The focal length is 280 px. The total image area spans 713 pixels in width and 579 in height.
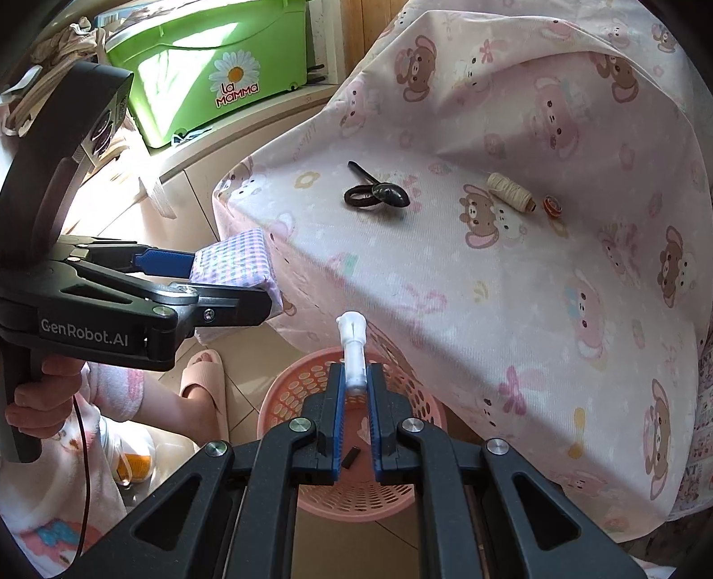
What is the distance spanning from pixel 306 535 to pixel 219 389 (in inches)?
14.45

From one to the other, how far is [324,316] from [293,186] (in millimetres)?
212

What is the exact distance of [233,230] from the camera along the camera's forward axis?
1.019 ft

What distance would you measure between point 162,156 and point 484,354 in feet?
1.79

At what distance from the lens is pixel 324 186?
26.2 centimetres

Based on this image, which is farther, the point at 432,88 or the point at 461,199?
the point at 432,88

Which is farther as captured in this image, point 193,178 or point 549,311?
point 193,178

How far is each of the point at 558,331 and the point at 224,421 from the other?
0.61m

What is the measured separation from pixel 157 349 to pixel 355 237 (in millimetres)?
169

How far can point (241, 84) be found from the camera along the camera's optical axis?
0.41 metres

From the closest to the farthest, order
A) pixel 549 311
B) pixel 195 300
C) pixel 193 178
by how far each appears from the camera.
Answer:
pixel 195 300, pixel 549 311, pixel 193 178

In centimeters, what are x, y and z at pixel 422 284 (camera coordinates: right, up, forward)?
(4.4, 0.4, 18.1)

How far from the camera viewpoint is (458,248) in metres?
0.20

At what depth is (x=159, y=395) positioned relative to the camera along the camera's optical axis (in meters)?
0.35

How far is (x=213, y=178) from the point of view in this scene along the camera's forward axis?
17.70 inches

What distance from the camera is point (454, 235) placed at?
0.690 ft

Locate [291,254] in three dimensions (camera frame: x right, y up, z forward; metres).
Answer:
(-0.053, 0.029, 0.217)

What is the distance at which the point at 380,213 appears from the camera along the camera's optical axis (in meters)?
0.23

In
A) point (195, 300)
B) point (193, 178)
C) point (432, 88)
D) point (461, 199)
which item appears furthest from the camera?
point (193, 178)

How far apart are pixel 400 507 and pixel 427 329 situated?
24.7 centimetres

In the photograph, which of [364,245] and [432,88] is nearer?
[364,245]

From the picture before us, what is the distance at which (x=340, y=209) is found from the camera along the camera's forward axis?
236 mm

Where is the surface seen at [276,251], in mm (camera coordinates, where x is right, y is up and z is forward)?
(-73, 35, 244)
